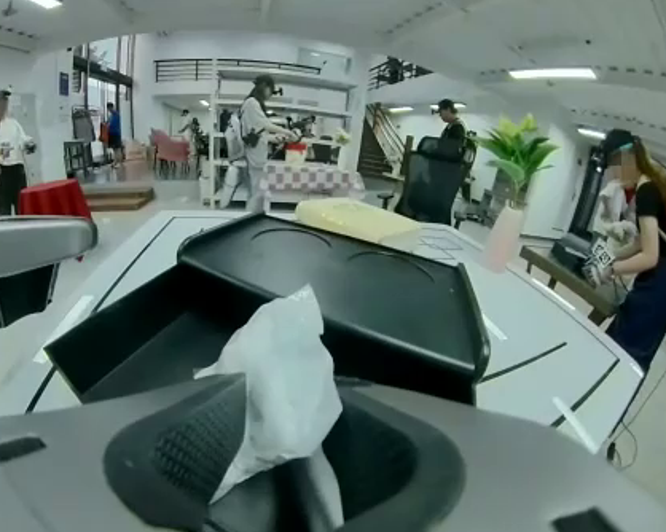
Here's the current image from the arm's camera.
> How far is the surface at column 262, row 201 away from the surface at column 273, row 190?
roughly 0.17 m
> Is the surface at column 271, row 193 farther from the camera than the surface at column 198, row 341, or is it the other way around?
the surface at column 271, row 193
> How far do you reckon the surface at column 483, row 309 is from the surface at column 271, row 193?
roughly 1.89 m
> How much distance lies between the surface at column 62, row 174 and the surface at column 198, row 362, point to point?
roughly 5.46 m
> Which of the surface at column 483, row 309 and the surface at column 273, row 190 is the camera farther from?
the surface at column 273, row 190
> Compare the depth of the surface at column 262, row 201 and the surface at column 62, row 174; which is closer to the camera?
the surface at column 262, row 201
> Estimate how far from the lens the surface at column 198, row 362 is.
roughly 0.17 m
